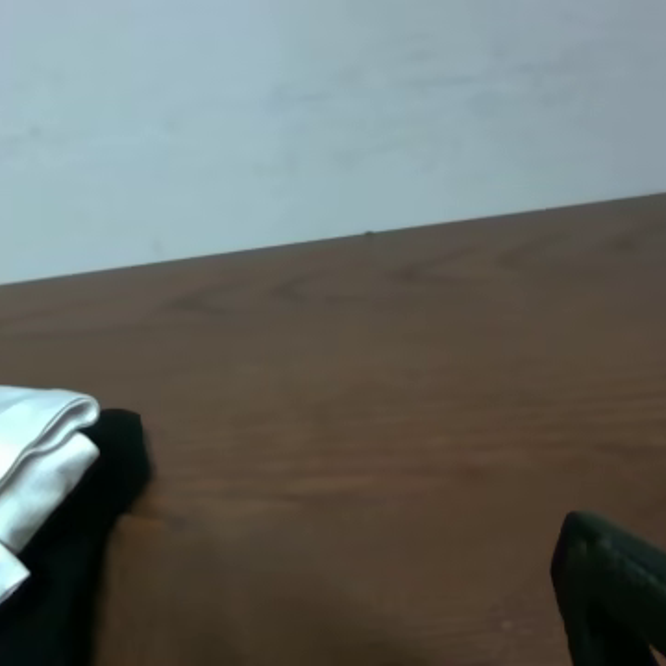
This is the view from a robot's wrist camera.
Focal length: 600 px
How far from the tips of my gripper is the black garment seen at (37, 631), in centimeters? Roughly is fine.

18 centimeters

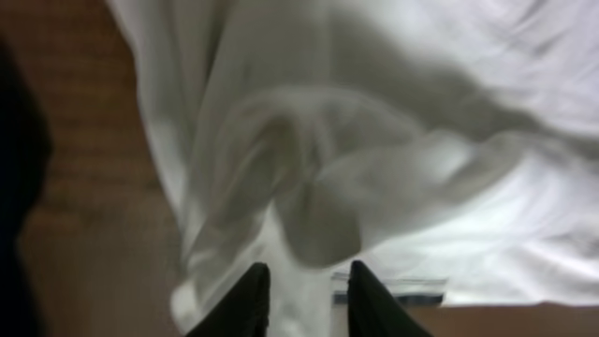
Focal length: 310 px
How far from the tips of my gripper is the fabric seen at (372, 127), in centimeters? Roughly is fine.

9 centimeters

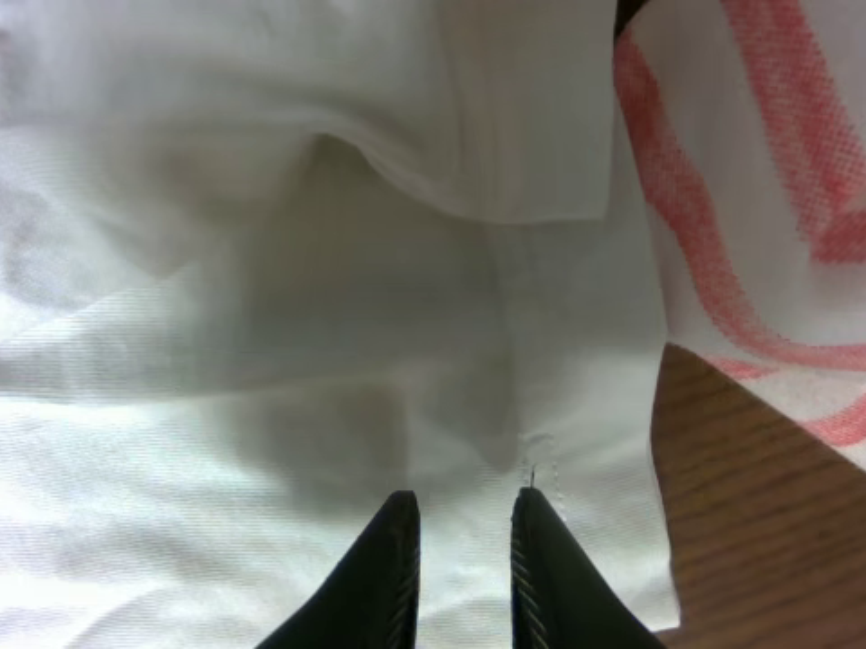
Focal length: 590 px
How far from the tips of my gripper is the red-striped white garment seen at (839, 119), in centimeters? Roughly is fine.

8 centimeters

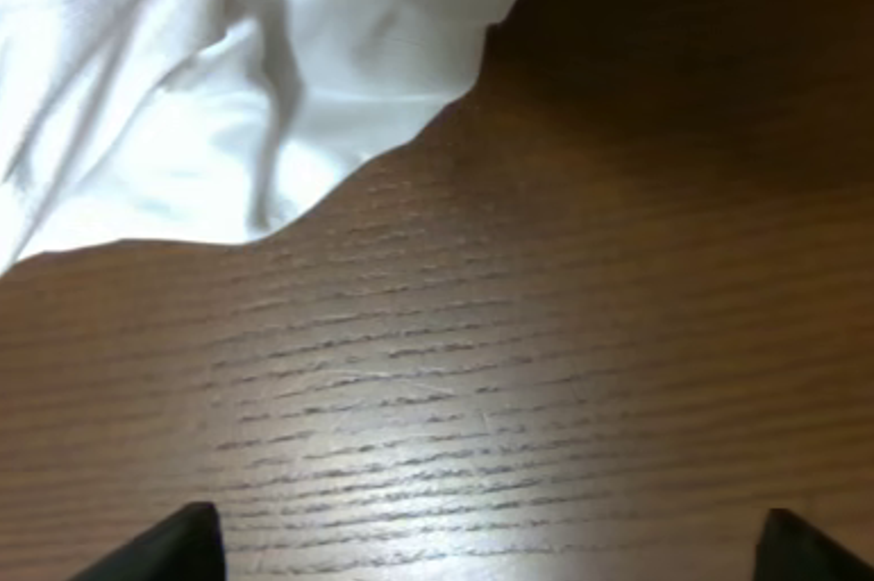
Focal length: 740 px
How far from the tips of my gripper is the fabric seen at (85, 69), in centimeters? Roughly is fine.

11 centimeters

